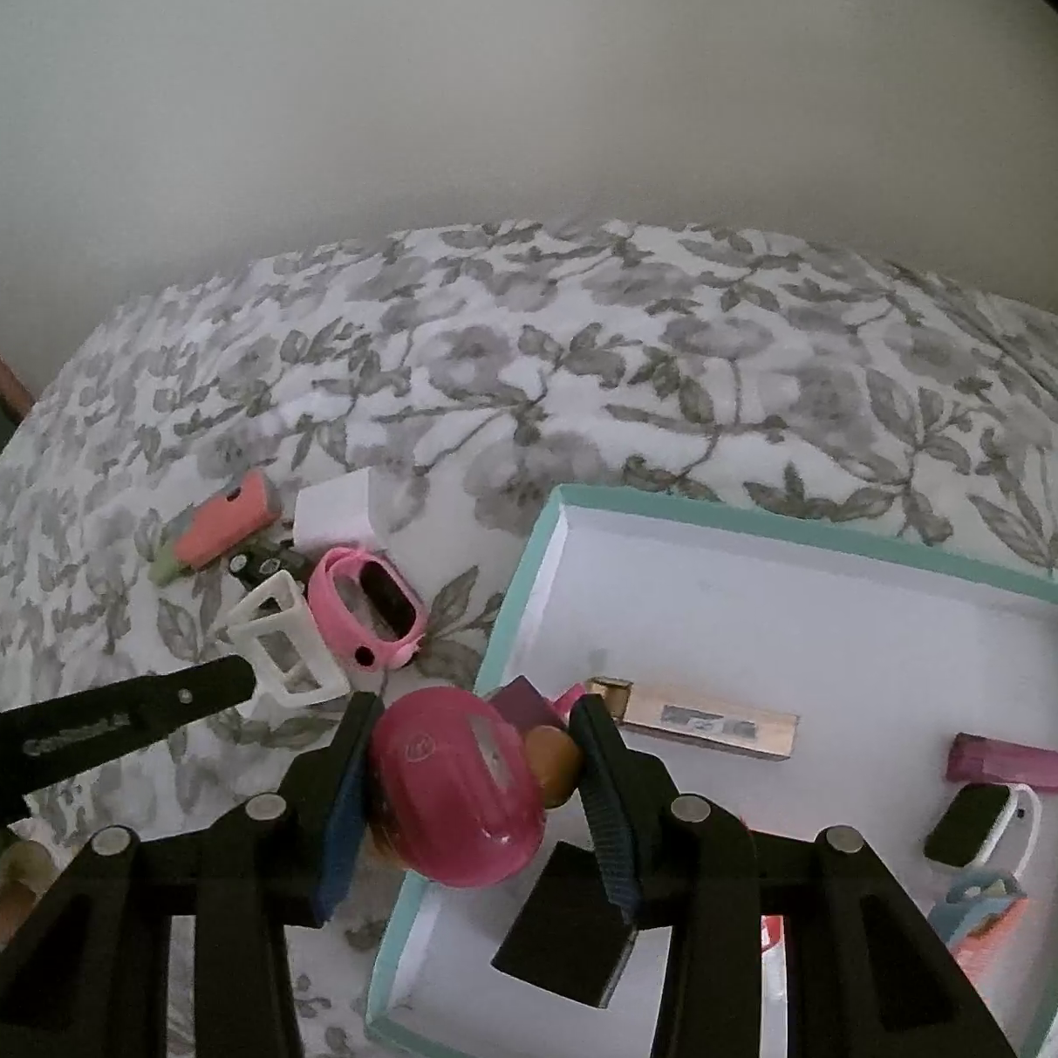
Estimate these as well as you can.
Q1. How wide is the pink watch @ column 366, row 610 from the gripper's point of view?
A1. In reality, the pink watch @ column 366, row 610 is 5.8 centimetres wide.

